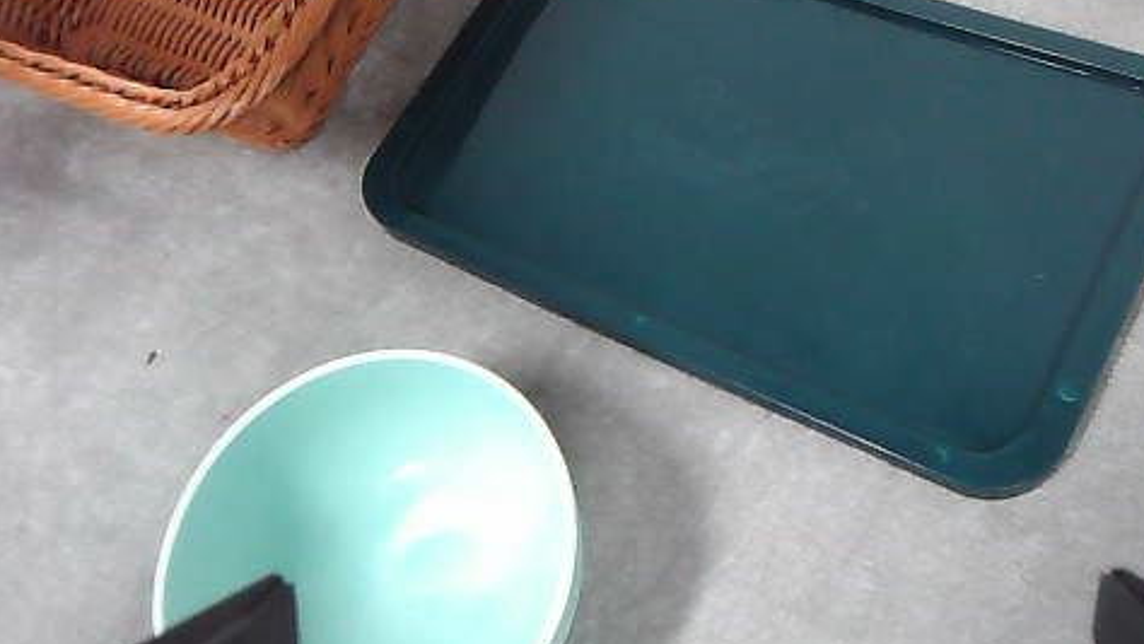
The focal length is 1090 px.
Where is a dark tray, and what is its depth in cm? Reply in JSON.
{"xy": [797, 182], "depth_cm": 37.5}
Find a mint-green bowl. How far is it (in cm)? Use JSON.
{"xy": [360, 568], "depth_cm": 34.4}
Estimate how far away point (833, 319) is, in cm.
35.1
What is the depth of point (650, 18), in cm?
41.7
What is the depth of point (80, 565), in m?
0.371
